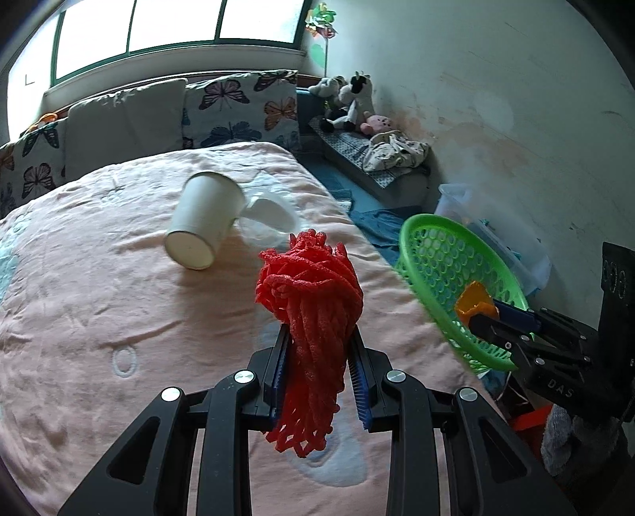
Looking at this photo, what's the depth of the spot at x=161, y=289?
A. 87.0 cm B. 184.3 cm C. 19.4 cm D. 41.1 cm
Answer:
C
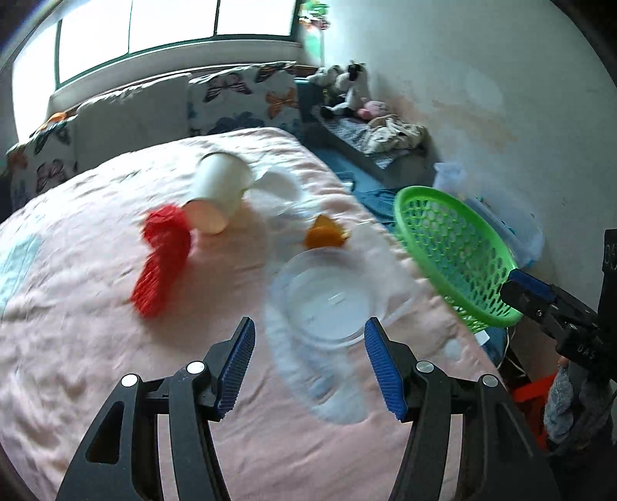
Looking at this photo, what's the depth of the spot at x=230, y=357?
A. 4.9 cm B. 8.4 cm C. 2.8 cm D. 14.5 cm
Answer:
B
